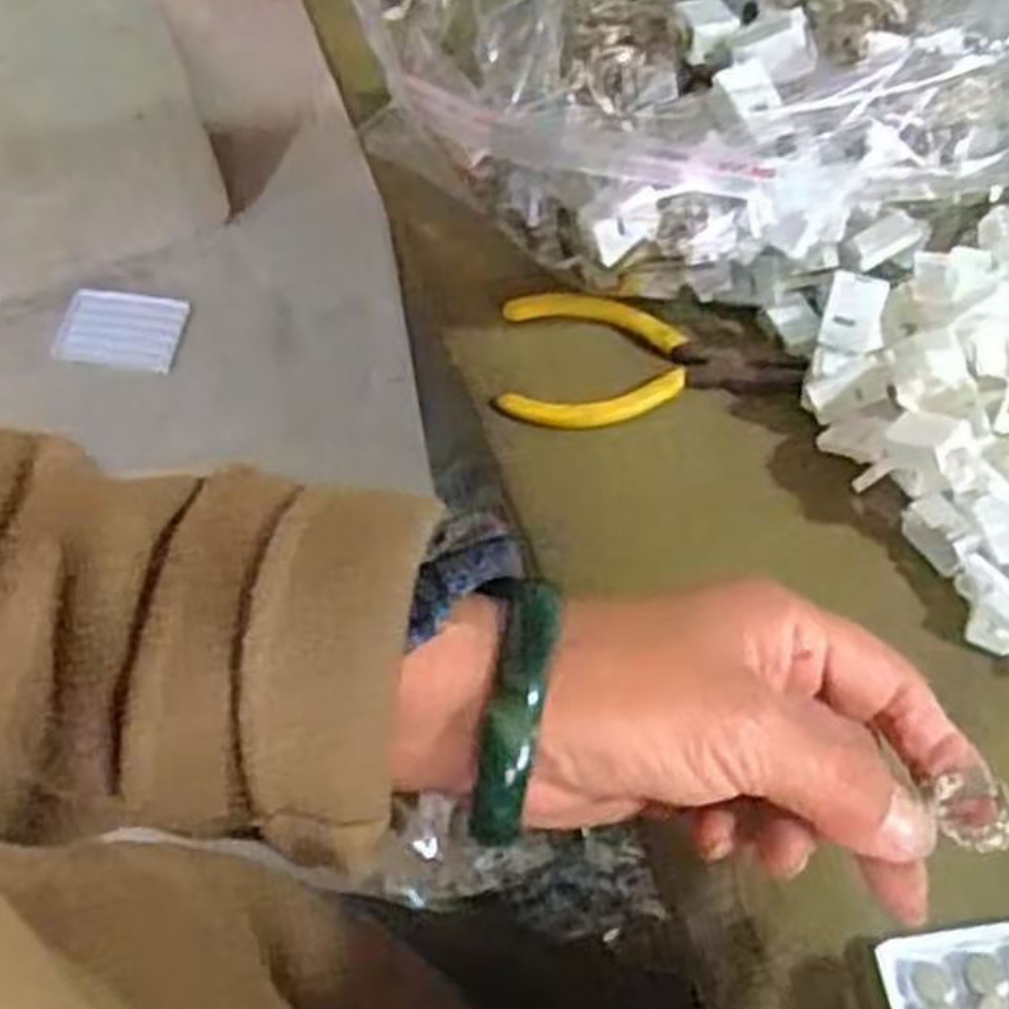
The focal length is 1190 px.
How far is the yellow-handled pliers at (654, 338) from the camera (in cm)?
45.2
